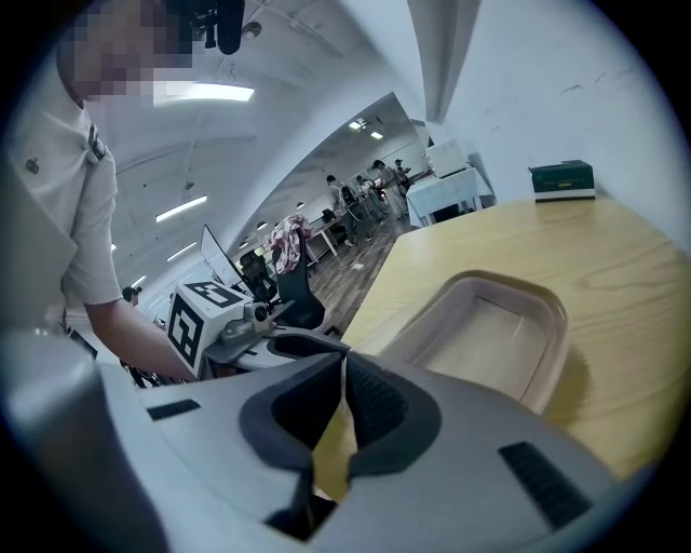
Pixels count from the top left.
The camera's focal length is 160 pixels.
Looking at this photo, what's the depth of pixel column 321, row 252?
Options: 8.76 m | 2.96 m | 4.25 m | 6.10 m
4.25 m
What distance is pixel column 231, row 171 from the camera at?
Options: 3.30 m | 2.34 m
3.30 m
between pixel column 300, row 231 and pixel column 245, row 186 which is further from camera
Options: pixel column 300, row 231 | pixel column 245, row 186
pixel column 245, row 186
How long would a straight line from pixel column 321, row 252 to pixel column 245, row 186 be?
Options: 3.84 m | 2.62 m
2.62 m
